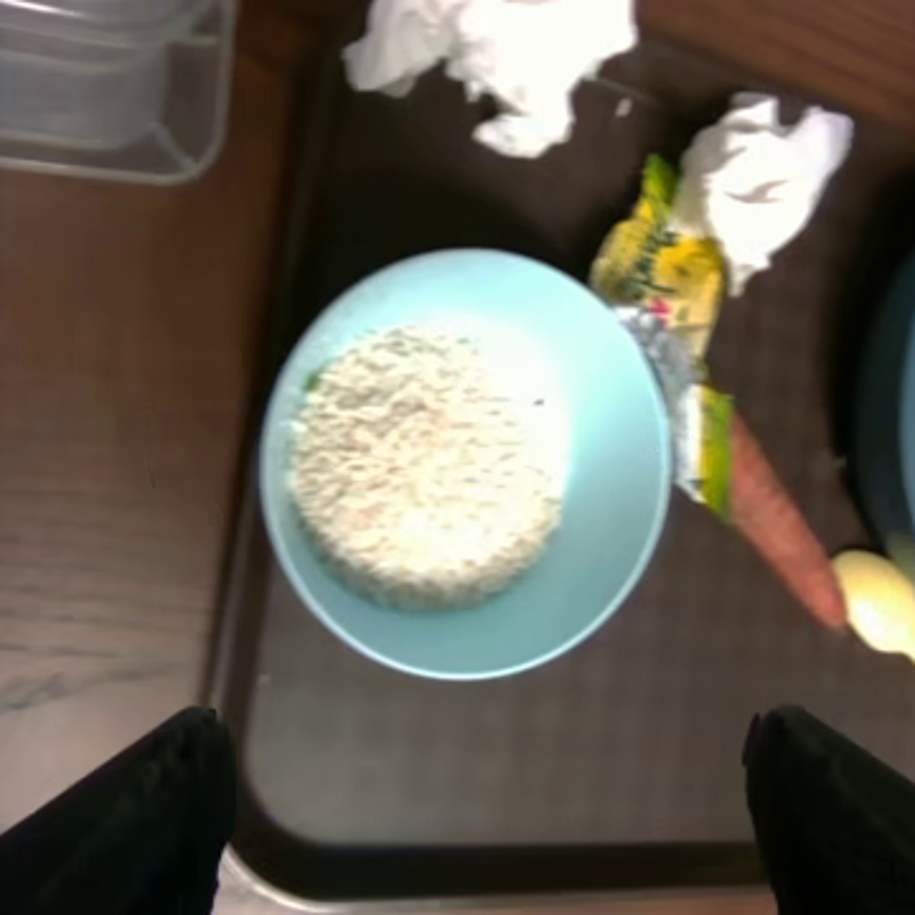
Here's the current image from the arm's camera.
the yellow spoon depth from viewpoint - 33 centimetres
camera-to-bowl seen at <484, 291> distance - 24 centimetres
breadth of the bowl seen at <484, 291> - 12 centimetres
